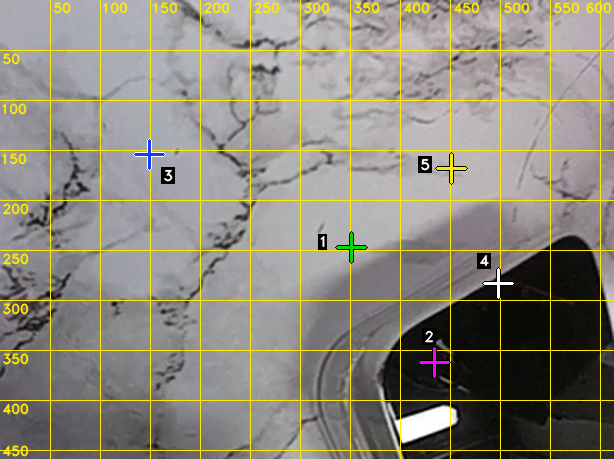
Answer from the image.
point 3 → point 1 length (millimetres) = 48
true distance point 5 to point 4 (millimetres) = 40
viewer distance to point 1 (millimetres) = 135
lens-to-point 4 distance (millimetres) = 124
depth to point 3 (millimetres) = 116
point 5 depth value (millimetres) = 154
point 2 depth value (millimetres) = 115
